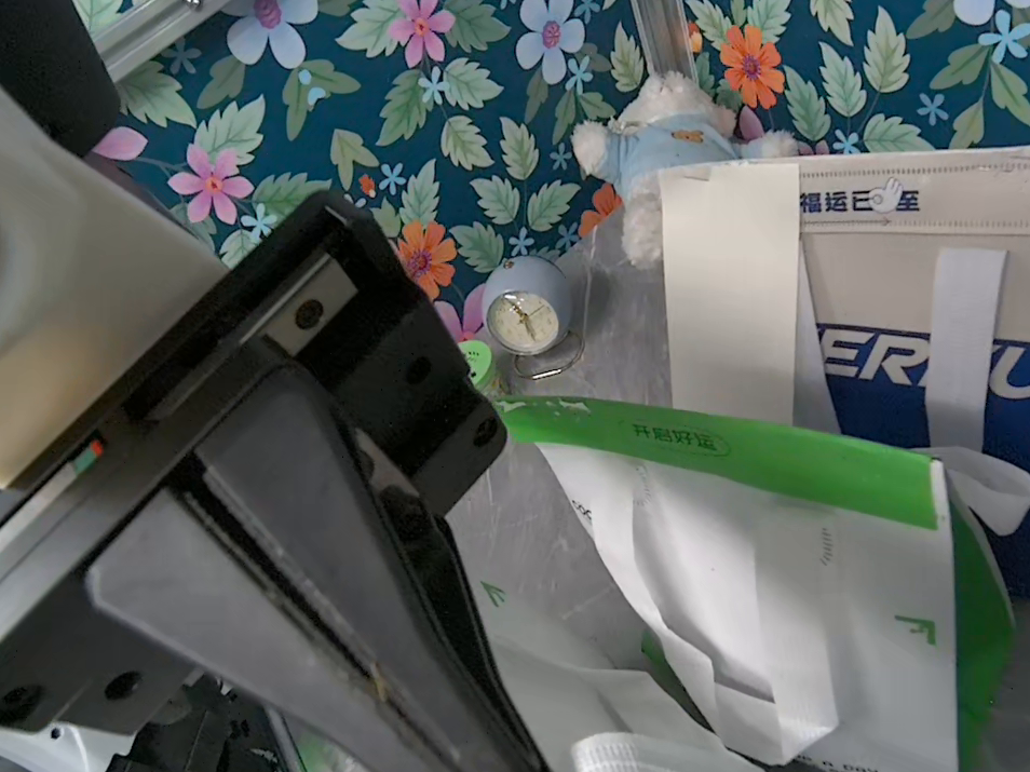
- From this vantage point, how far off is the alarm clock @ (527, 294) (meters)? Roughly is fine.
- 0.68 m.
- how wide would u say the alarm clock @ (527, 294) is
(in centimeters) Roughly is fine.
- Probably around 8 cm.
